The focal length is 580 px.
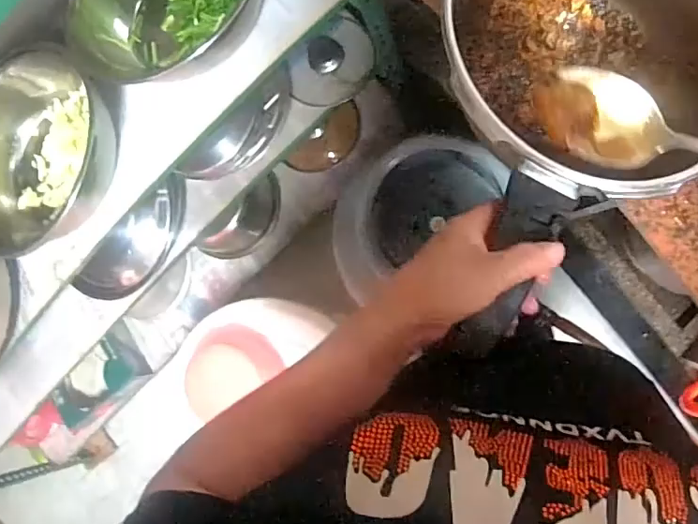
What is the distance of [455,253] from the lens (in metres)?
0.367

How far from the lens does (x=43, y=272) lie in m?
0.721

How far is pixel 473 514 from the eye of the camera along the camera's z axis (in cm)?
24.1

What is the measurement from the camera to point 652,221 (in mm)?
504

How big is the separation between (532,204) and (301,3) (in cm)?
44.3

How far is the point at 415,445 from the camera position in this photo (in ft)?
0.897

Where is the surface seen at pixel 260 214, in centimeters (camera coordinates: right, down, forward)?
(-17.5, -9.3, 113.0)

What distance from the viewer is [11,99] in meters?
0.691

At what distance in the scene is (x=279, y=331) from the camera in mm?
942

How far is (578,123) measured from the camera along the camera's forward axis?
0.243 meters

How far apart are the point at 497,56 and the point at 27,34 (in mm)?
646

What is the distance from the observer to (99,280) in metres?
0.917

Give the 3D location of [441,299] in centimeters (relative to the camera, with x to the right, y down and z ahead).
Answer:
(5.8, 2.4, 36.2)

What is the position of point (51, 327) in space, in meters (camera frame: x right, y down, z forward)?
(-0.541, 0.124, 0.947)
